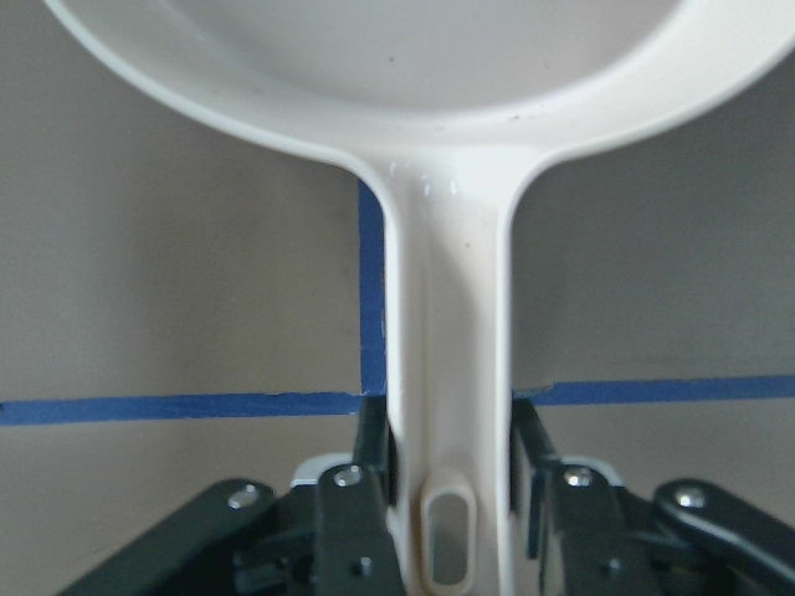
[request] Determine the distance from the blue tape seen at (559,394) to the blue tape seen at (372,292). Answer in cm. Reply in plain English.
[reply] Just about 8.1 centimeters.
